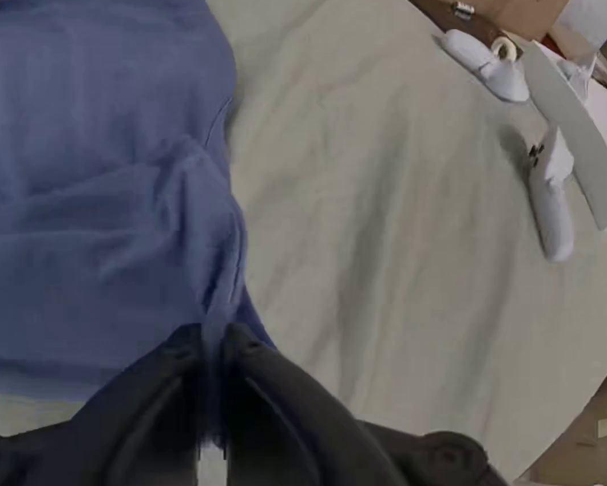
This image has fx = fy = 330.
The surface at (427, 292) is how far from the camera? About 7.9 inches
Check if the surface at (274, 48) is closer to camera than the surface at (34, 342). Nope
What's the distance to the surface at (213, 68) from the camera position? About 8.2 inches
Please report the distance between the lens and the surface at (416, 114). About 10.4 inches
Say how far the surface at (427, 292) is from the surface at (416, 114). About 6.1 inches
How far does the camera sit from the surface at (387, 210)? About 8.3 inches
Now find how far the surface at (387, 210) is from the surface at (88, 222). About 7.0 inches
The surface at (88, 222) — depth? About 5.5 inches
